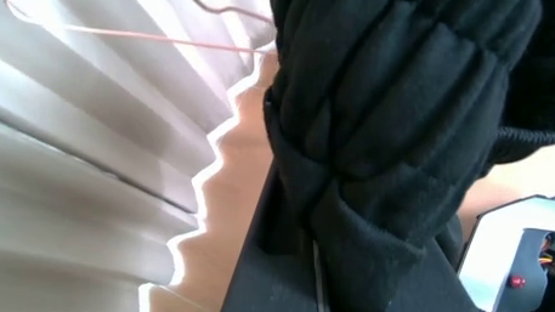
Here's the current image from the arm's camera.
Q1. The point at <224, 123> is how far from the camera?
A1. That's 158.4 cm.

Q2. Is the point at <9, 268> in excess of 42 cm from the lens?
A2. yes

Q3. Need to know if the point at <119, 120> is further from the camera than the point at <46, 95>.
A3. yes

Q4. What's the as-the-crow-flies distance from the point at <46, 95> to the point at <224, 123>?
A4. I'd say 75.5 cm.

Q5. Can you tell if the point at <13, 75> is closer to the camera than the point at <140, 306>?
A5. yes

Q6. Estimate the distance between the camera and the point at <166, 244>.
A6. 147.7 cm, roughly.

